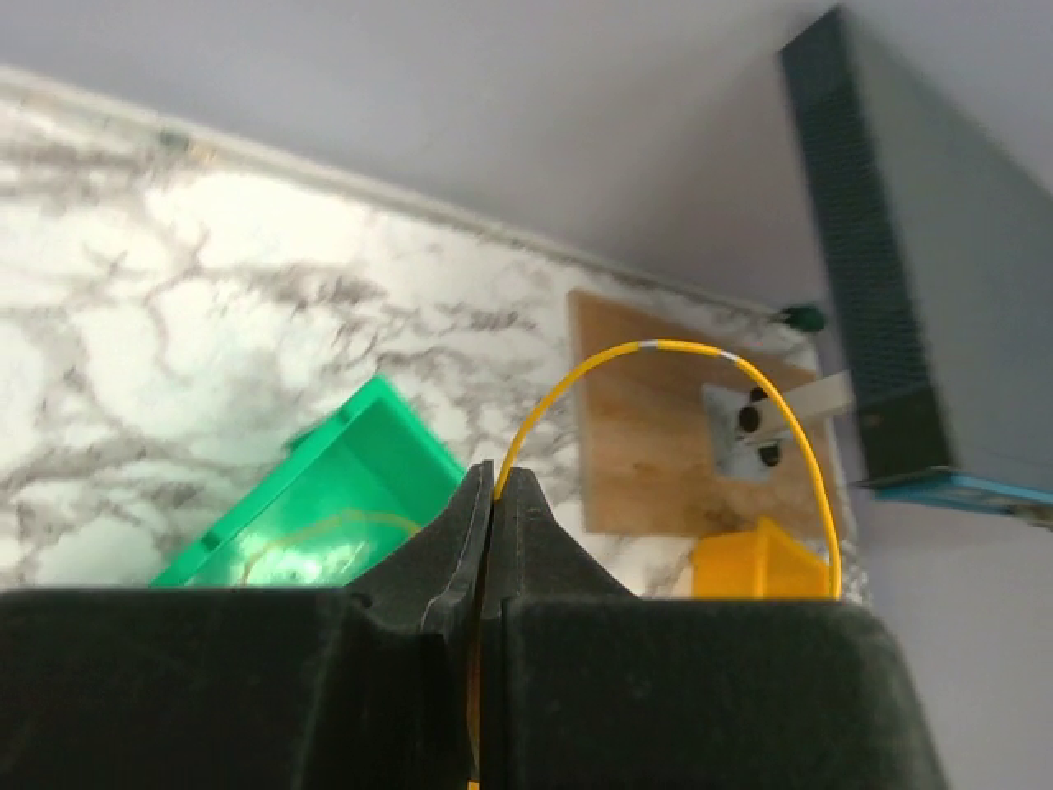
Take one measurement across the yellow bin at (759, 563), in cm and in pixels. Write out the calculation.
Real span ~ 11.8 cm
Edge pixels: (693, 557), (818, 557)
Span in pixels = 818 - 693 = 125 px
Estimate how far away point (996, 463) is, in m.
0.31
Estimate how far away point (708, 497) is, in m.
0.64
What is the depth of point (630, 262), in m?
0.68
